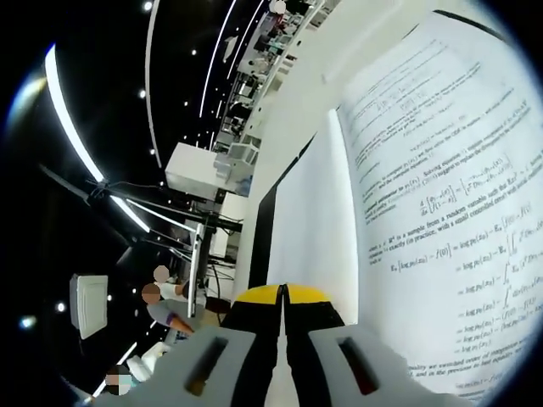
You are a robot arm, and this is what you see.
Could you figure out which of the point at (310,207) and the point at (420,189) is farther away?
the point at (310,207)

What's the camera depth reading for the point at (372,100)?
115 millimeters

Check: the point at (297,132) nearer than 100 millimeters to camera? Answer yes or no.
no

